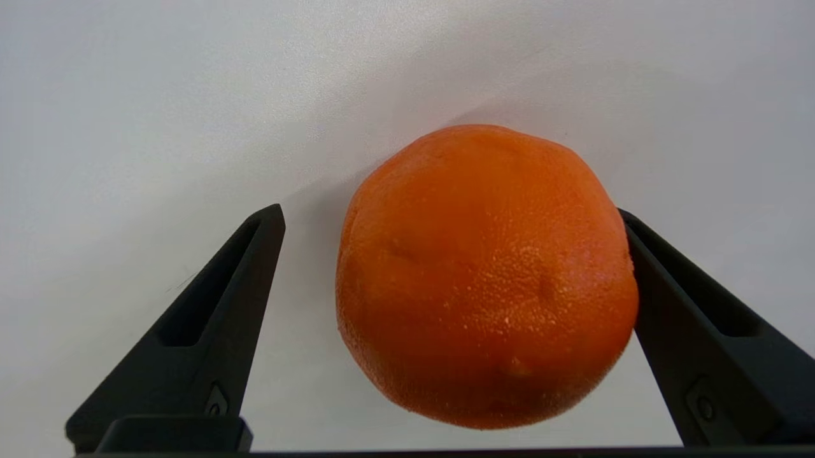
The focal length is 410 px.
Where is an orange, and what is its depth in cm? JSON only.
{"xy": [488, 287], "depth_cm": 7.6}
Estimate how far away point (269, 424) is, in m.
0.194
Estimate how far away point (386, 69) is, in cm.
12.9
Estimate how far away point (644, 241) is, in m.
0.103
